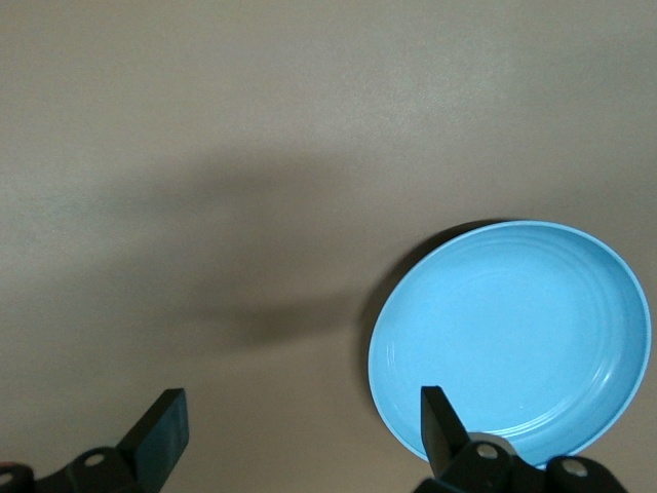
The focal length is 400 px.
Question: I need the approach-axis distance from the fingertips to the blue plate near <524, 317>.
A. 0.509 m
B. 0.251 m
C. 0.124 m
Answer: C

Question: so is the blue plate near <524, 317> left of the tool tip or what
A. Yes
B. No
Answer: B

